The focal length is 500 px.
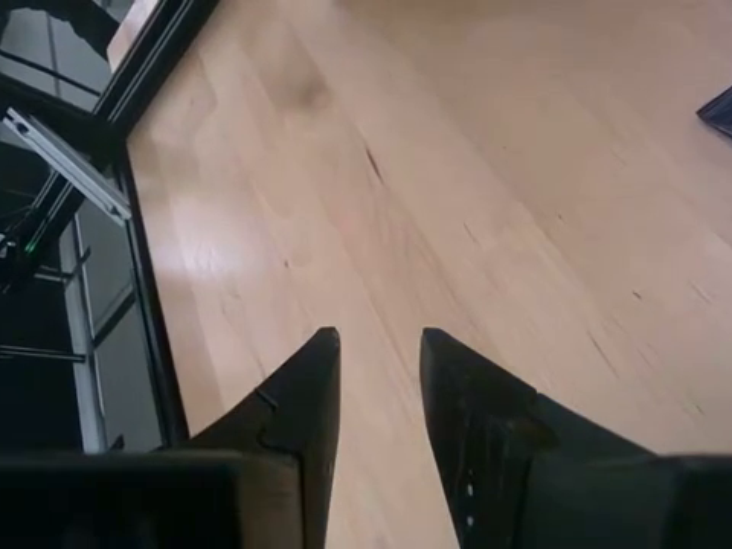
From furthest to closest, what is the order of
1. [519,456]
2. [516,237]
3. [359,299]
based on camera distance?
1. [359,299]
2. [516,237]
3. [519,456]

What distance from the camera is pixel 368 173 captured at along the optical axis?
0.988 ft

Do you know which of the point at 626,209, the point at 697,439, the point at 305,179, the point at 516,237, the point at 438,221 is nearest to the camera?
the point at 697,439

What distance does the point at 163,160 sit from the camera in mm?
469

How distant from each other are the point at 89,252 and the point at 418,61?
2579 millimetres

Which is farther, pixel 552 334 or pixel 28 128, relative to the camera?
pixel 28 128

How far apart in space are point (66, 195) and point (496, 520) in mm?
617

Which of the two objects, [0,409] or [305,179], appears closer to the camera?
[305,179]

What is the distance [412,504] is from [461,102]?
0.678 ft

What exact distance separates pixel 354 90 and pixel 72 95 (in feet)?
1.298

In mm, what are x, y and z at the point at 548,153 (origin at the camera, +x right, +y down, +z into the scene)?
(84, -56, 235)

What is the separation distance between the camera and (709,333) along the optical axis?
184 mm

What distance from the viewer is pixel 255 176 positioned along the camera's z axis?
371 millimetres

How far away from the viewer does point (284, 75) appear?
0.374 m

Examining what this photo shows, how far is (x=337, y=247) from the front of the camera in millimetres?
304

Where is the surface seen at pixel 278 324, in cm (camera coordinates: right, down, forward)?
(-5.8, 3.2, 32.2)

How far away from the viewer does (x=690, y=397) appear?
7.21 inches

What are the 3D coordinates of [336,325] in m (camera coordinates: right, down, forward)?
(-0.018, 0.030, 0.291)

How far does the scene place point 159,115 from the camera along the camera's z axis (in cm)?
49.3

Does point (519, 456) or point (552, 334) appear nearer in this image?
point (519, 456)

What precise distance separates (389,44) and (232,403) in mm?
256

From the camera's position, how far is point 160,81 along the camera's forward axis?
19.65 inches

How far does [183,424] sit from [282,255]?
0.152 meters
